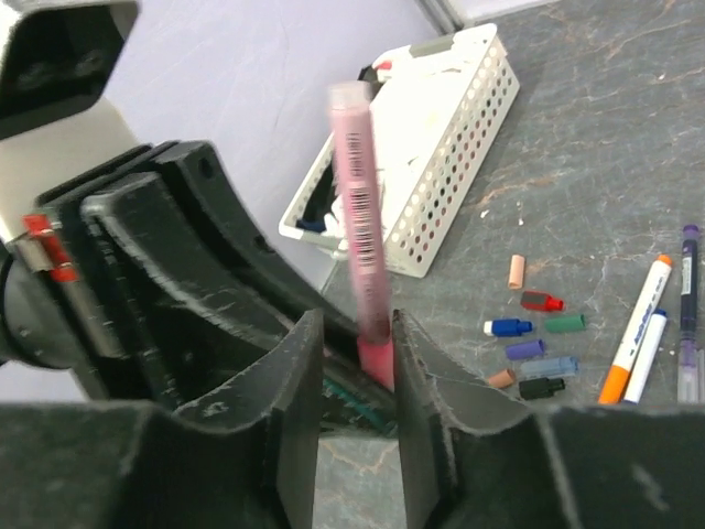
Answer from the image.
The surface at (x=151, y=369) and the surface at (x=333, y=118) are 4 in apart.
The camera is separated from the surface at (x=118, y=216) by 5 in.
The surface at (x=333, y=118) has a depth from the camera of 5 in.
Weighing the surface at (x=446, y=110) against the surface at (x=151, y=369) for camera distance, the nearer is the surface at (x=151, y=369).
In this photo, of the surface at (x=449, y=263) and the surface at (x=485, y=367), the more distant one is the surface at (x=449, y=263).
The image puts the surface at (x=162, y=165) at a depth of 6 in.
